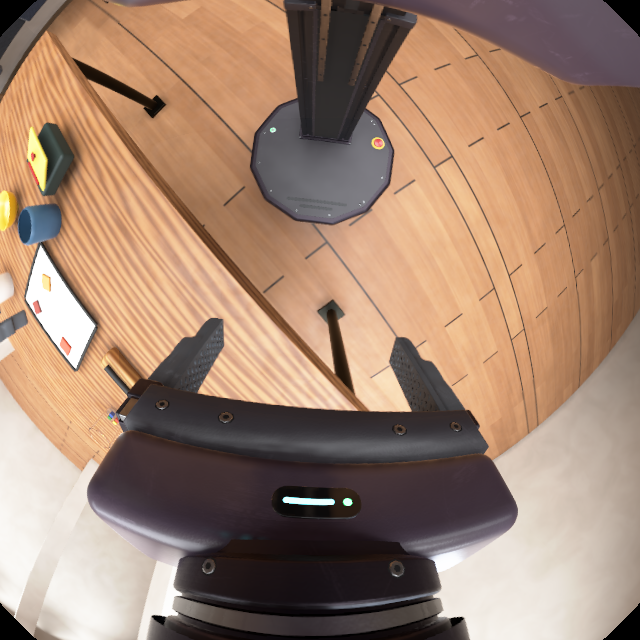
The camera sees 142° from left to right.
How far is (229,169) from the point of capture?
98.5 centimetres

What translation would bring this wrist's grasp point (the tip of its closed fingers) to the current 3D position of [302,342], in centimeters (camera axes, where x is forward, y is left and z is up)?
(31.4, 2.6, -2.8)

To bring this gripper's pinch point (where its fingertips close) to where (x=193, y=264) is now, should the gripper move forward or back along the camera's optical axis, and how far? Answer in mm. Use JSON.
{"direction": "forward", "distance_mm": 213}

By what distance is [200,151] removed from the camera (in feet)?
3.07

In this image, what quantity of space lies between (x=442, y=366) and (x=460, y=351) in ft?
0.48

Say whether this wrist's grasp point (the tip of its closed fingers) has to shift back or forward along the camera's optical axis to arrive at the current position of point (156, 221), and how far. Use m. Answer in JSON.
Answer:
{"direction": "forward", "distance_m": 0.180}

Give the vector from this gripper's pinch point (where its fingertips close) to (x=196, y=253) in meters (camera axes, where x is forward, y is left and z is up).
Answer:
(0.207, 0.190, 0.120)

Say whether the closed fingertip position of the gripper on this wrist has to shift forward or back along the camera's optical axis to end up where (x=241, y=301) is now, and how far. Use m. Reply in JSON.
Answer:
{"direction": "forward", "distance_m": 0.242}

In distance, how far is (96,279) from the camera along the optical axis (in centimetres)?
37.2

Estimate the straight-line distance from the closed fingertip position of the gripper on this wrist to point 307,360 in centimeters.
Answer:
29.5

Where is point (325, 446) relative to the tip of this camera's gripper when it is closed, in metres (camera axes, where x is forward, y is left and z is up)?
(-0.102, -0.008, -0.019)

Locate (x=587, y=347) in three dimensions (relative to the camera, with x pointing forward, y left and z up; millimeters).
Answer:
(1489, -2548, -262)

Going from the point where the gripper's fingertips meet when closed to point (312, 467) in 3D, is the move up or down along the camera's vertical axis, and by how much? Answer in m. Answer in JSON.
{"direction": "down", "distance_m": 0.021}

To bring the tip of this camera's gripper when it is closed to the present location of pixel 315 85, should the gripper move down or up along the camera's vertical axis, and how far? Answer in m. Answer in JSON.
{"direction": "up", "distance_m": 0.484}

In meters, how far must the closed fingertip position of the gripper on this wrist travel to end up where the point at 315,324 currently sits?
1.14

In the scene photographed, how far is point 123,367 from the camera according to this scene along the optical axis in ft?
1.39

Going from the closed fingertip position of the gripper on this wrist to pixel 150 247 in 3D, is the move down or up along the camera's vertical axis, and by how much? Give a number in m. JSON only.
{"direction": "up", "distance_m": 0.137}

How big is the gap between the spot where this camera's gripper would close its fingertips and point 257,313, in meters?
0.27

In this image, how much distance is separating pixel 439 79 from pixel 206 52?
1189 mm

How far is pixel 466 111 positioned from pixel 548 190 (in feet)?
2.38
